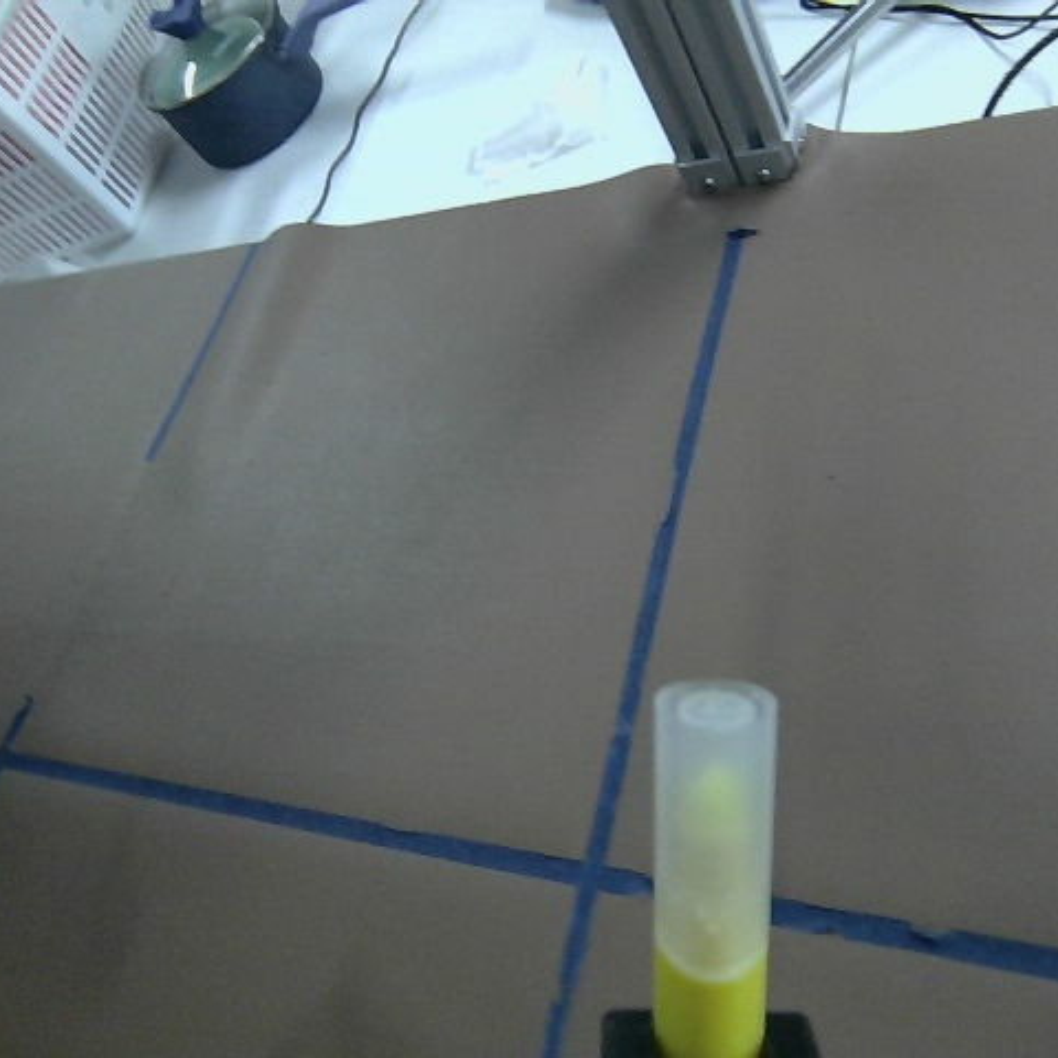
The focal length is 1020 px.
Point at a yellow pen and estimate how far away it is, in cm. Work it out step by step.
Location: (715, 728)
Edge pixels: (656, 869), (771, 870)
Size in pixels = √((771 − 656)² + (870 − 869)²) = 115 px
Actual size ≈ 1.5 cm
Distance = focal length × actual size / size in pixels = 1020 × 1.5 / 115 = 13.3 cm
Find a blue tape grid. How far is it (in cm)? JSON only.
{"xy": [214, 329], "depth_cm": 73.1}
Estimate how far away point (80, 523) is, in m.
0.68
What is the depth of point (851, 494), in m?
0.45
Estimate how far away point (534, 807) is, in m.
0.43
